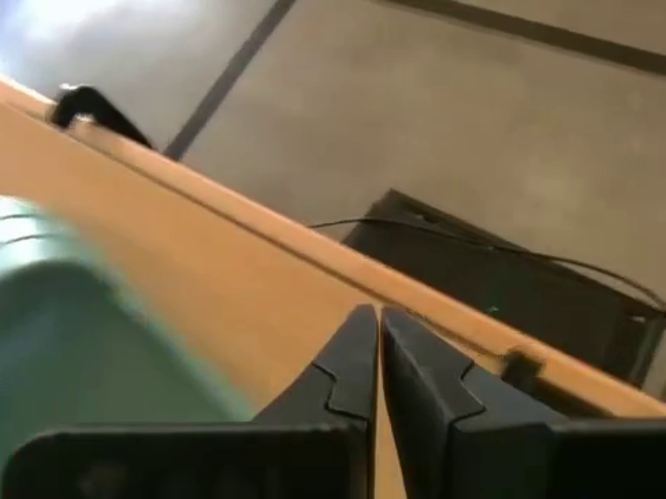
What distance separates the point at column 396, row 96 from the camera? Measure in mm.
Depth: 1630 millimeters.

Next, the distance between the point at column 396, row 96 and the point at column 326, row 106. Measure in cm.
I'd say 26 centimeters.

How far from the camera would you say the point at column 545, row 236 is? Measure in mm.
Depth: 1341 millimeters.

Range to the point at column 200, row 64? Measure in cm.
Estimated at 188 centimeters.

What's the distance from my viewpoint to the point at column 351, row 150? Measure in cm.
It's about 159 centimeters away.

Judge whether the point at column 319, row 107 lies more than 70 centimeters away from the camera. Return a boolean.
true

